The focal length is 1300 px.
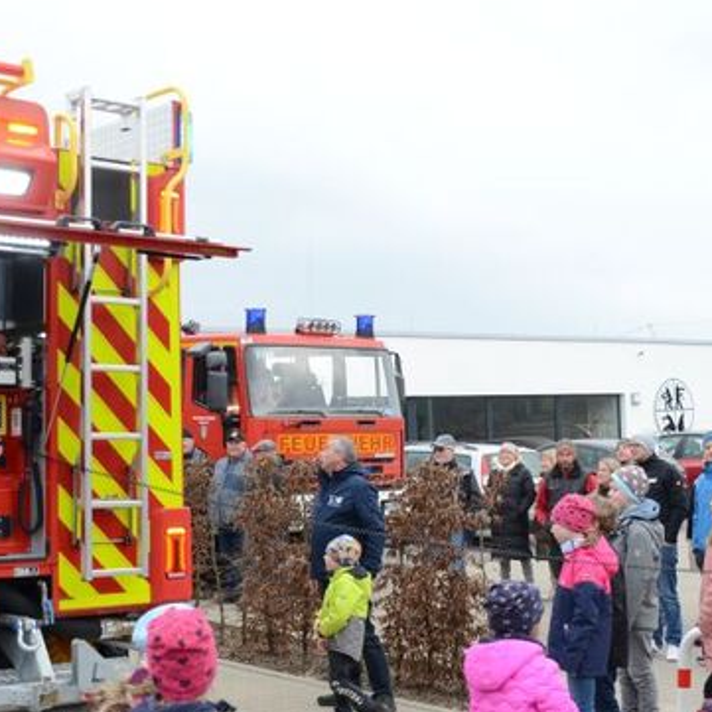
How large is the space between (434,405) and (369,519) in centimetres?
2516

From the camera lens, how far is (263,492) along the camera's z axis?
10.7 metres

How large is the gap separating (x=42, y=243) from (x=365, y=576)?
3.01m

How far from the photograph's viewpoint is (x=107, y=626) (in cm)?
693

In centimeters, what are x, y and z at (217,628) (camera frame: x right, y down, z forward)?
(-128, 253, 1198)

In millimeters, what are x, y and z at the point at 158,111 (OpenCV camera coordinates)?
(-1053, -1303, 6964)

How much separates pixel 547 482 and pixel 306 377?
4.50 metres

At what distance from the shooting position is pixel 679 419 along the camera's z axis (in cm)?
3616

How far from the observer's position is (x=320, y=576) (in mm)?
8436

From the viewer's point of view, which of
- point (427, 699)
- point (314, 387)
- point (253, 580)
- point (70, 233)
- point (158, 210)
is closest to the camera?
point (70, 233)

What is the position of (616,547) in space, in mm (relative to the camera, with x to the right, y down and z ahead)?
(1491, 1096, 7412)

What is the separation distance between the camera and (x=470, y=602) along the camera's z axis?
904cm

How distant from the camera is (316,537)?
27.5 feet

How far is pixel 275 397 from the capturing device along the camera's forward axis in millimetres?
15672

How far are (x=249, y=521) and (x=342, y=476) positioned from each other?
2.64 meters

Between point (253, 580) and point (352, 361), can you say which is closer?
point (253, 580)

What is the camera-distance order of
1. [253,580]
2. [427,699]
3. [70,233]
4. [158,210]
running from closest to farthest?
1. [70,233]
2. [158,210]
3. [427,699]
4. [253,580]

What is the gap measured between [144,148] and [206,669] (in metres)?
3.87

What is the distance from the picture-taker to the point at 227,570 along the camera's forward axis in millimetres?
12851

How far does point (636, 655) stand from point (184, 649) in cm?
451

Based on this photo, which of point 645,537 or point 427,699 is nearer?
point 645,537

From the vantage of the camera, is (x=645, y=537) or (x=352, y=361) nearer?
(x=645, y=537)

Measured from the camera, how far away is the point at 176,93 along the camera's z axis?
683cm
